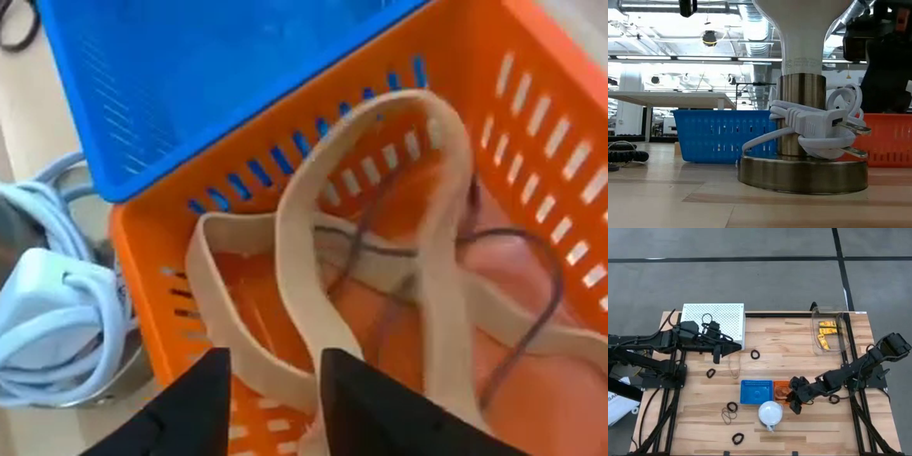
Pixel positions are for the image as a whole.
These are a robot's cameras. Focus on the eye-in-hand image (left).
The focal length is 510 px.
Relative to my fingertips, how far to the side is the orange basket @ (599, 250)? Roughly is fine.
8 centimeters to the right

